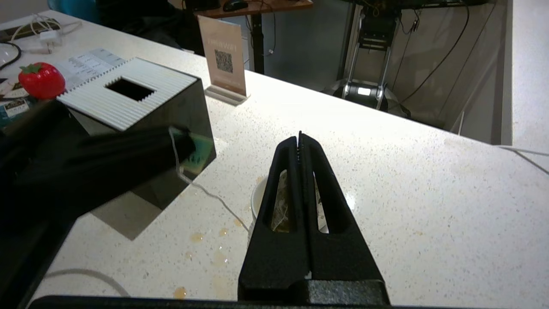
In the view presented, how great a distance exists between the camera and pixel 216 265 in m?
0.350

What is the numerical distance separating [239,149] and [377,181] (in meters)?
0.241

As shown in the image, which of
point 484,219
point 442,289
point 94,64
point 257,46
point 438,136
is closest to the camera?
point 442,289

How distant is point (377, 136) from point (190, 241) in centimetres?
36.6

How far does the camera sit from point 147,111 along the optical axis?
1.095 feet

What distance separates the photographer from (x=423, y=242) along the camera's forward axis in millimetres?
360

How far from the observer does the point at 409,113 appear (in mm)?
1510

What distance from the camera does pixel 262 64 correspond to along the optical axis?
159.0cm

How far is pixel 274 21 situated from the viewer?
1.505 m

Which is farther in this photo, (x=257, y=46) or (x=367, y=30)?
(x=257, y=46)

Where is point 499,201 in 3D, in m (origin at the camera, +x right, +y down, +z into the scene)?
(0.330, 0.070, 0.399)

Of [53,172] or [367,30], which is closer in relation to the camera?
[53,172]

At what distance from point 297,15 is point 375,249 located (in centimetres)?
154.5

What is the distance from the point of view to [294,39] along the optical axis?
1694 mm

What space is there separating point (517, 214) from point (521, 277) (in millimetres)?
98

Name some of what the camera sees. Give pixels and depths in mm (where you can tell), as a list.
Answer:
- white string (219, 200)
- QR sign (225, 65): 578 mm

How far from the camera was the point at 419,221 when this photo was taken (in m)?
0.382

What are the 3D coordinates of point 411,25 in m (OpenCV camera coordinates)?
(0.688, -0.647, 1.370)
